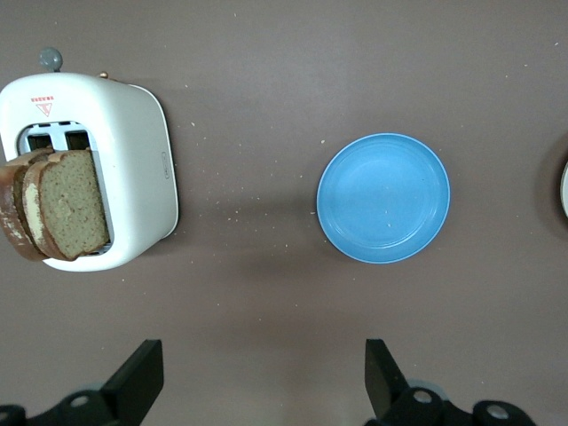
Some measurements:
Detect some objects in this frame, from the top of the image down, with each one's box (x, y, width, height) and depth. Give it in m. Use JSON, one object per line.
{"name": "white toaster", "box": [0, 72, 178, 200], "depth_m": 0.384}
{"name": "blue plate", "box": [317, 133, 133, 131], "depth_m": 0.532}
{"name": "brown bread slice", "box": [0, 148, 53, 113], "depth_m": 0.316}
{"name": "brown bread slice", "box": [22, 150, 87, 111], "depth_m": 0.336}

